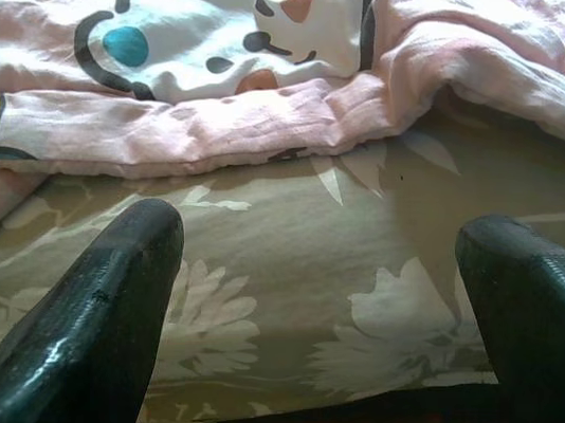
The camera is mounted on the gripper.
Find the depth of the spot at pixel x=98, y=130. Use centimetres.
24.4
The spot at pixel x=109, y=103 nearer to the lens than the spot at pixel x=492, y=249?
No.
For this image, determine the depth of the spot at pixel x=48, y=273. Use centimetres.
24.4
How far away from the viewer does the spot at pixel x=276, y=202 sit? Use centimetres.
23.4
